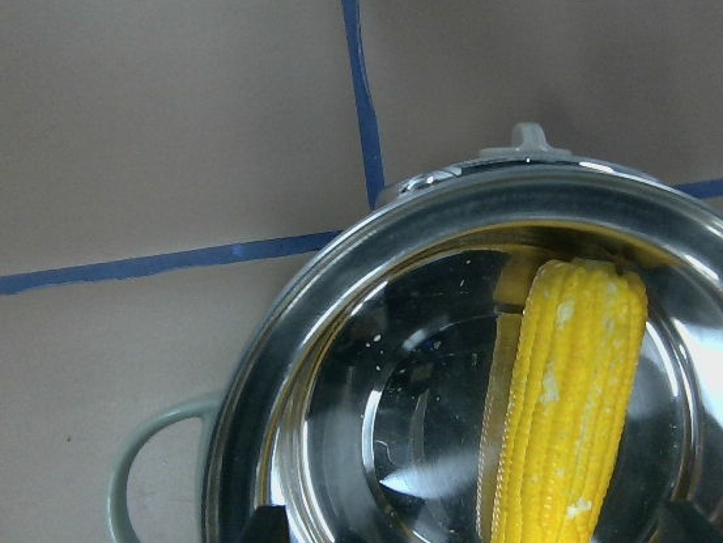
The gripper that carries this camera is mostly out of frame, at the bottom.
> Project the fingertip-to-corn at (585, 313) vector onto the approach axis: how long is it, in inches? Use a full sentence.
Along where the gripper points, the separation between its tips and the corn is 3.7in.
> Robot, how far forward along the approach axis is the lid from your fingertips, in inches? Use a full sentence.
Ignoring sideways offset, the lid is ahead of the fingertips along the approach axis by 5.1in.
> what correction lines the end effector up with the corn? horizontal and vertical
In inches, please. Use a full sentence.
For a straight-on approach to the corn, shift the end effector 2.1in to the right and 1.6in up.
> Does the end effector have to travel left to line up with the lid? Yes or no?
yes
